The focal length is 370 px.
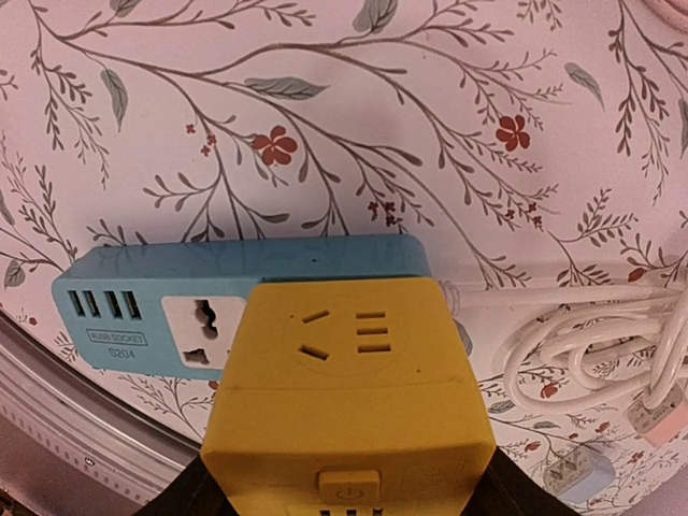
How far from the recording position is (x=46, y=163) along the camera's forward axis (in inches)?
5.12

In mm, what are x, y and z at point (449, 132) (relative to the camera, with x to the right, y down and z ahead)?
(37, -44, 123)

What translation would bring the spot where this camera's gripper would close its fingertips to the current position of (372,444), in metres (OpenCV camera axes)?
(0.004, -0.018, -0.032)

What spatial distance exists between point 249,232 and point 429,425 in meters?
0.104

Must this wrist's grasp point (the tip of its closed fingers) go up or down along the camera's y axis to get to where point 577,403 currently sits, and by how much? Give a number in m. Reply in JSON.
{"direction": "down", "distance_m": 0.032}

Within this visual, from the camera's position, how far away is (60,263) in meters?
0.153

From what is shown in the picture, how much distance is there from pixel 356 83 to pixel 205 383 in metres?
0.163

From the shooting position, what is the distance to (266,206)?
13.8 centimetres

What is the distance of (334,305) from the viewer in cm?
10.0

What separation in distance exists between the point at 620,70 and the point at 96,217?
0.235m

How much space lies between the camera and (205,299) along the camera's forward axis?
0.123 meters

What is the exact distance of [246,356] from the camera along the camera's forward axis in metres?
0.082

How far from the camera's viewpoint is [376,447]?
0.061 m

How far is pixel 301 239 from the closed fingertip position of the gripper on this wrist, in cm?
7.8

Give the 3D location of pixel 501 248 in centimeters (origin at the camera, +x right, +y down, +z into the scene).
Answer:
(6.4, -0.3, 14.2)

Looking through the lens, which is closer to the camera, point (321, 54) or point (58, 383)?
point (321, 54)

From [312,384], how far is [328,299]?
0.031 m

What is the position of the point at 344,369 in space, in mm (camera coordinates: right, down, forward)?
(0, 25, 79)

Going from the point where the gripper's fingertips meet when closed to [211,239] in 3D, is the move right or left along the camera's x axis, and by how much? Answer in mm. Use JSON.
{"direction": "left", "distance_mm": 57}

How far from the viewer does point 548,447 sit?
0.663 ft

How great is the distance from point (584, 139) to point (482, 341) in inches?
3.98

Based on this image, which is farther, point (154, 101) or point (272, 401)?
point (154, 101)

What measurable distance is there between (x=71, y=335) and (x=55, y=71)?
0.119 metres

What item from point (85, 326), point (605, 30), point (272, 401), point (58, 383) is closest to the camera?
point (272, 401)

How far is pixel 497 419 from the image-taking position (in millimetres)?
187

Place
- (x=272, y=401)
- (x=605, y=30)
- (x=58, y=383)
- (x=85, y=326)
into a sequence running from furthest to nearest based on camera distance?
1. (x=58, y=383)
2. (x=85, y=326)
3. (x=605, y=30)
4. (x=272, y=401)
